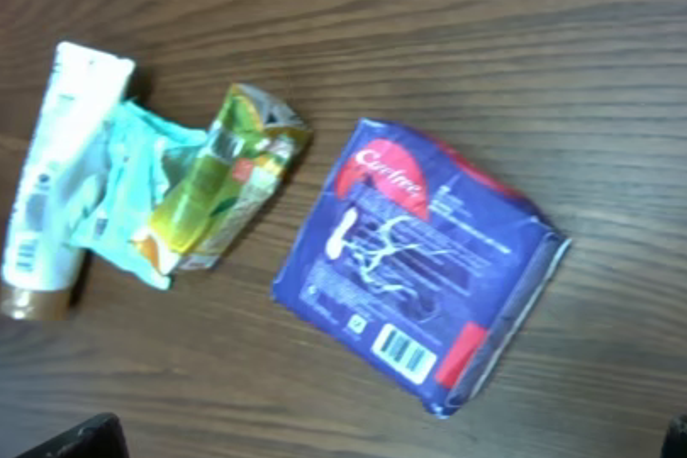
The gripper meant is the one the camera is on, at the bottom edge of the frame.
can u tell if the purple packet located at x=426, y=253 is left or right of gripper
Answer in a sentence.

Aligning the TCP with the purple packet located at x=426, y=253 requires a shift to the right.

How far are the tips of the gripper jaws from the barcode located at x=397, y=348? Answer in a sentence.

The Euclidean distance from the gripper fingertips to the barcode located at x=397, y=348 is 20.2 centimetres.

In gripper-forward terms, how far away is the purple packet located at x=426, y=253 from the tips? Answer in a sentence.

The axial distance from the jaws to the purple packet located at x=426, y=253 is 19.0 centimetres.

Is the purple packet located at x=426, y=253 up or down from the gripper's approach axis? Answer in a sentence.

In gripper coordinates, the vertical direction toward the purple packet located at x=426, y=253 is down.

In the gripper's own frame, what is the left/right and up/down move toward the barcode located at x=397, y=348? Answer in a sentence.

Aligning the claw with the barcode located at x=397, y=348 in the tool frame takes 0.3 centimetres right and 10.3 centimetres down.

